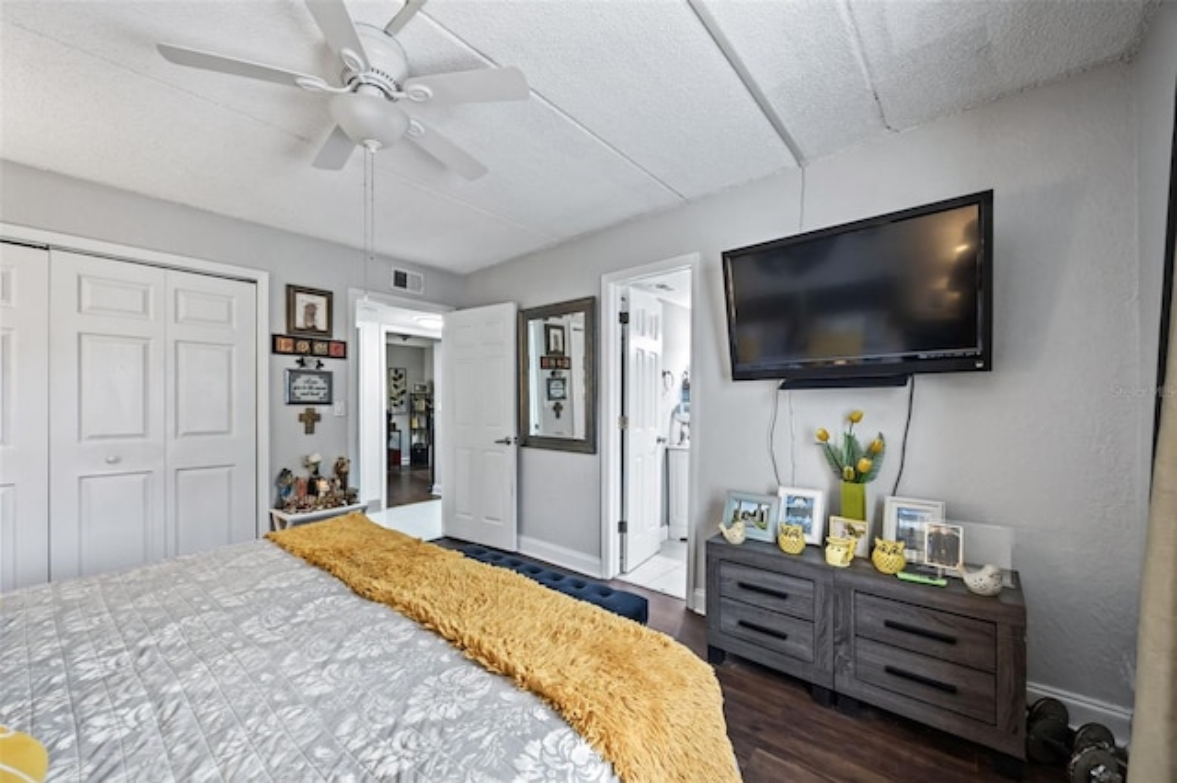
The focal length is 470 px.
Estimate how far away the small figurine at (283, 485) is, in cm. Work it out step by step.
Edge pixels: (285, 467), (283, 509)
Actual span ≈ 28.9 cm
Span in the image = sqrt((285 - 283)^2 + (509 - 467)^2) = 42 px
Distance from the camera = focal length * actual span / span in the image = 470 * 28.9 / 42 = 323.4 cm
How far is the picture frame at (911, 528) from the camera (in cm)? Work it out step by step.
Edge pixels: (913, 497), (913, 562)
Actual span ≈ 27.1 cm
Span in the image = 562 - 497 = 65 px
Distance from the camera = focal length * actual span / span in the image = 470 * 27.1 / 65 = 196.0 cm
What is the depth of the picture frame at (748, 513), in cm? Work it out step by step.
Edge pixels: (723, 513), (777, 520)
Actual span ≈ 27.6 cm
Span in the image = sqrt((777 - 723)^2 + (520 - 513)^2) = 54 px
Distance from the camera = focal length * actual span / span in the image = 470 * 27.6 / 54 = 240.2 cm
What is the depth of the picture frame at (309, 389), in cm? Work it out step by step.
Edge pixels: (285, 386), (333, 386)
Actual span ≈ 34.7 cm
Span in the image = 333 - 285 = 48 px
Distance from the camera = focal length * actual span / span in the image = 470 * 34.7 / 48 = 339.8 cm
